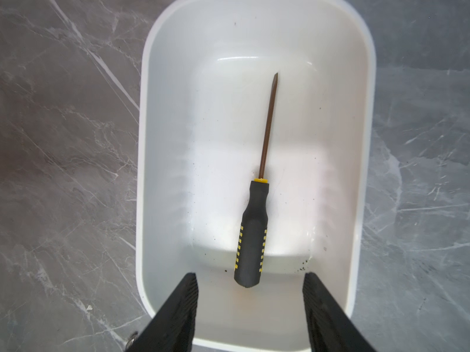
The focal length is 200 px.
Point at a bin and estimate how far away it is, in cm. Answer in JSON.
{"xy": [364, 122], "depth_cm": 13.1}
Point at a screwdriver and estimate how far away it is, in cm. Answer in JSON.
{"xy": [252, 232], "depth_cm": 17.9}
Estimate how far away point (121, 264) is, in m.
0.226
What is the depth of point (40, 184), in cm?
23.2
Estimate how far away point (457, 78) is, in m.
0.185
